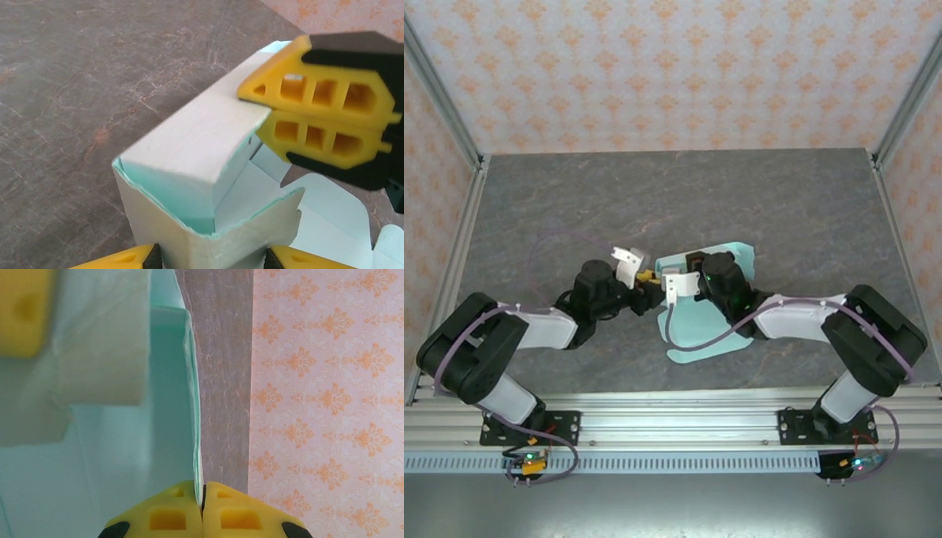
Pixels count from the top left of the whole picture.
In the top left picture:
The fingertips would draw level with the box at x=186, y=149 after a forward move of 13 mm.
